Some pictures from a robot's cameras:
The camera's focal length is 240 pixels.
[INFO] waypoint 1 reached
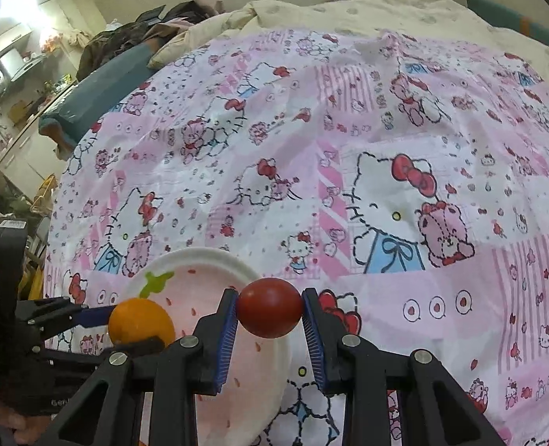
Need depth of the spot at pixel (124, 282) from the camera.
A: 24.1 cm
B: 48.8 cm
A
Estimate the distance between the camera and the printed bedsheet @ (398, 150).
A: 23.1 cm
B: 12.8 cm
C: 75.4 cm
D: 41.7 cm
A
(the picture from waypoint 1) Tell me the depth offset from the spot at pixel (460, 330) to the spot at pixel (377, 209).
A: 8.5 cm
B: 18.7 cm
A
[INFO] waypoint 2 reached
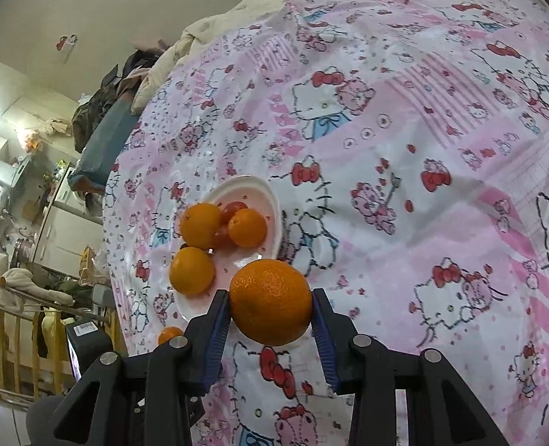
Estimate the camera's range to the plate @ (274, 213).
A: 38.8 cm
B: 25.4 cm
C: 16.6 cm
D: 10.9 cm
B
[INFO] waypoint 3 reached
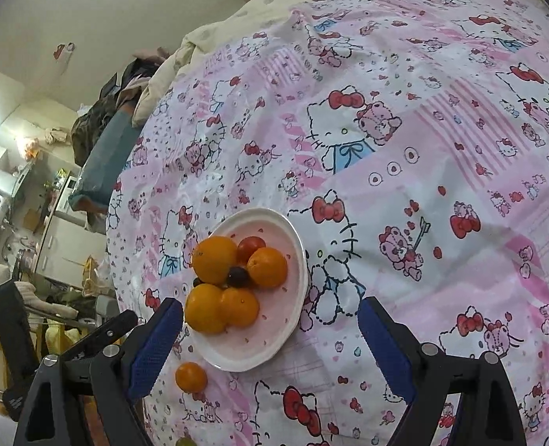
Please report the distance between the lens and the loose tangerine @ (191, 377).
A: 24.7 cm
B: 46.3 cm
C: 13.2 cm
A
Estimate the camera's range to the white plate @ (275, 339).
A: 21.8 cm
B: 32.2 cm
A
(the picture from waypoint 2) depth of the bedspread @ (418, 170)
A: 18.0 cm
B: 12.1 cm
A
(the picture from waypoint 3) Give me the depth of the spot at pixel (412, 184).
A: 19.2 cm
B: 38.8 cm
A
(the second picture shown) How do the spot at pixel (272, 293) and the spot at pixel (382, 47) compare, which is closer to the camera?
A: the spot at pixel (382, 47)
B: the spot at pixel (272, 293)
B
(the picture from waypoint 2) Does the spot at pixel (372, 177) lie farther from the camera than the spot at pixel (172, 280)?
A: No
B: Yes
A
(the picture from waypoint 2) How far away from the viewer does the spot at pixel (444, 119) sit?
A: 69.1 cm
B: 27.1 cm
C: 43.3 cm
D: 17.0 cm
D
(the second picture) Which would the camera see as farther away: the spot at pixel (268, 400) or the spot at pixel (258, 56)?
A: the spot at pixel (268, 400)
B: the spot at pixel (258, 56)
B
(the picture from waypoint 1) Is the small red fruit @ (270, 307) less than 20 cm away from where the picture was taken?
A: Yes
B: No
A
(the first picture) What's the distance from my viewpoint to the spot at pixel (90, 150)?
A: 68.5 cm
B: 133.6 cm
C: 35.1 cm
C
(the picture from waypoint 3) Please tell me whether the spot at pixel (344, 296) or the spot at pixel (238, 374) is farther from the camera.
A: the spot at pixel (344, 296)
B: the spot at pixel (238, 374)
B
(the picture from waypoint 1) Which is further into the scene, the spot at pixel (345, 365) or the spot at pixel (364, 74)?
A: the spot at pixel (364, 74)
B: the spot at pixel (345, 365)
A
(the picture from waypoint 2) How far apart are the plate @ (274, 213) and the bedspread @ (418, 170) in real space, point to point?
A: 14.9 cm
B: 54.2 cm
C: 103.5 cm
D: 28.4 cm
A
